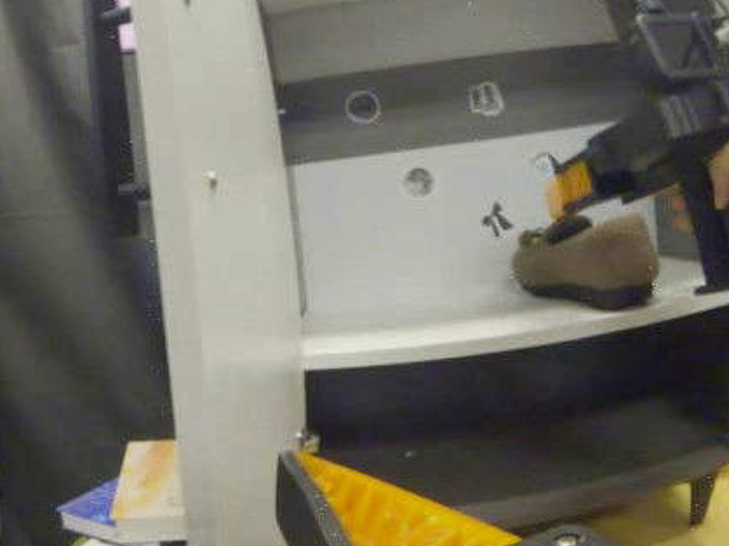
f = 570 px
From the camera, how far is the spot at [373, 37], in m?
It's about 0.725 metres away.
i need the depth for the spot at [176, 153]
Give it in m.
The depth is 0.216 metres.
Not the pixel distance, the real one: how far is the spot at [334, 253] from the spot at [317, 108], in m?
approx 0.224 metres
Depth ordering question: the spot at [420, 84] in front of the spot at [73, 105] relative to the camera?
Yes
what depth is the spot at [152, 461] at
Give it in m.
It's about 0.786 metres away.
